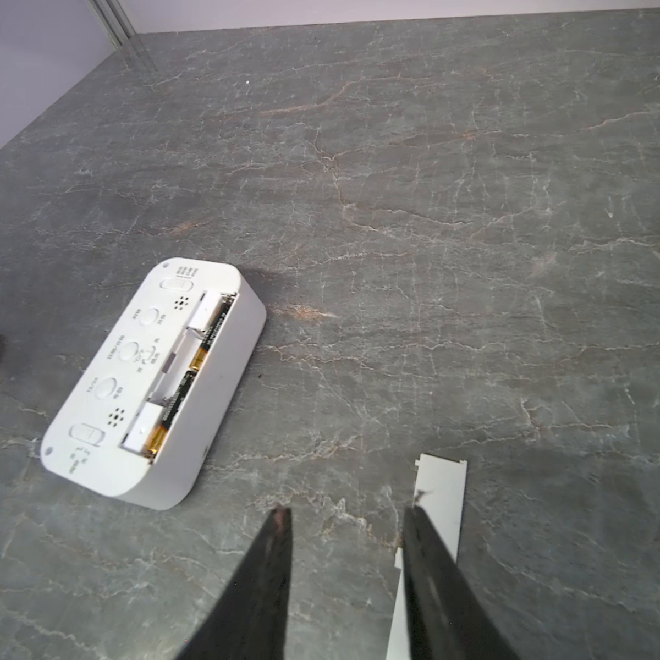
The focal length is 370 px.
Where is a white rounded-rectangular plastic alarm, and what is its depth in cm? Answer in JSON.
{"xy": [133, 427], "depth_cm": 19.7}
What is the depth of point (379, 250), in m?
0.285
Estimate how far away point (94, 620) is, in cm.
19.6
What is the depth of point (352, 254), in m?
0.288
